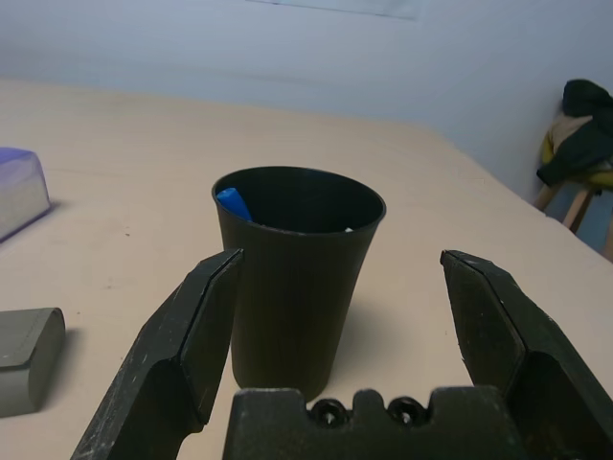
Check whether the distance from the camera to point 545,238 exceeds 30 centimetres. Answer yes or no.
Yes.
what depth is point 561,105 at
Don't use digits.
One hundred forty-two centimetres.
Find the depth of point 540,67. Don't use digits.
One hundred thirty-six centimetres.
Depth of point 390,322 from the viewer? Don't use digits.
Twenty-eight centimetres.
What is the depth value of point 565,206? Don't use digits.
One hundred sixty-two centimetres.
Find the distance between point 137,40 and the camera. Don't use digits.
One hundred twenty-nine centimetres.
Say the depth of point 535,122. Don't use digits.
One hundred forty-five centimetres.
